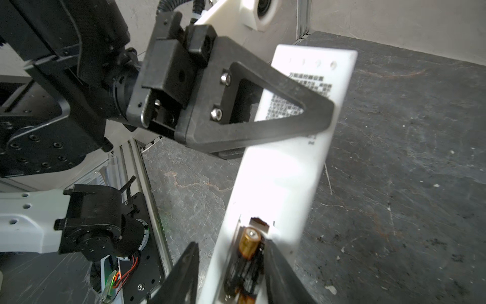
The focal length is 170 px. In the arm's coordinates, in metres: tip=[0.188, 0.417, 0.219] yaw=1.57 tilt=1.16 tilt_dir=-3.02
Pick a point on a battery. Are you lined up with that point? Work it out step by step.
Battery: at (247, 252)
Where the gripper would land if lowered straight down: (236, 254)
Error right in the picture ≈ 0.008 m
Error up in the picture ≈ -0.001 m
Picture right, in the arm's axes = (cos(yaw), sin(yaw)) = (cos(1.57), sin(1.57)) = (0.001, 1.000)
Picture up, in the arm's axes = (-sin(yaw), cos(yaw)) = (-1.000, 0.001)
Move = error right * picture right + error up * picture up = 0.008 * (0.001, 1.000) + (-0.001) * (-1.000, 0.001) = (0.001, 0.008) m
Target = tip + move = (0.188, 0.417) + (0.001, 0.008) = (0.189, 0.425) m
Length of the move = sqrt(0.001^2 + 0.008^2) = 0.008 m
Lined up (within 0.02 m)? 0.008 < 0.02, so yes
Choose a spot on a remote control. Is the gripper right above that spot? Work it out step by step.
Remote control: at (284, 171)
Where the gripper would land if lowered straight down: (236, 254)
Error right in the picture ≈ 0.036 m
Error up in the picture ≈ 0.035 m
Picture right, in the arm's axes = (cos(yaw), sin(yaw)) = (cos(1.57), sin(1.57)) = (0.001, 1.000)
Picture up, in the arm's axes = (-sin(yaw), cos(yaw)) = (-1.000, 0.001)
Move = error right * picture right + error up * picture up = 0.036 * (0.001, 1.000) + 0.035 * (-1.000, 0.001) = (-0.035, 0.036) m
Target = tip + move = (0.188, 0.417) + (-0.035, 0.036) = (0.153, 0.453) m
Length of the move = sqrt((-0.035)^2 + 0.036^2) = 0.050 m
Lined up (within 0.02 m)? 0.050 >= 0.02, so no
